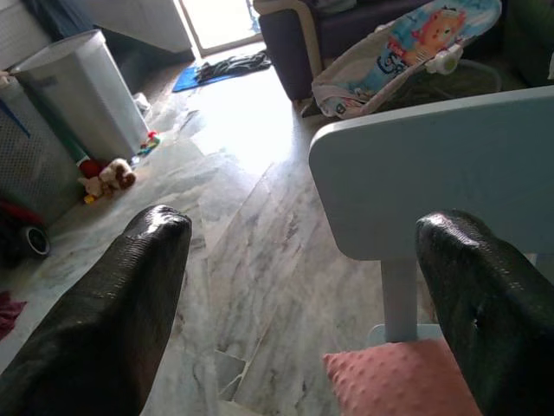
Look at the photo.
[INFO] estimated depth of the spot at pixel x=335, y=294: 0.970 m.
[INFO] depth to the spot at pixel x=254, y=178: 1.382 m.
[INFO] depth to the spot at pixel x=287, y=126: 1.568 m.
[INFO] depth difference (the spot at pixel x=231, y=235 farther than the spot at pixel x=457, y=342): 1.130 m.
[INFO] the spot at pixel x=209, y=266 depth from viewpoint: 1.142 m.
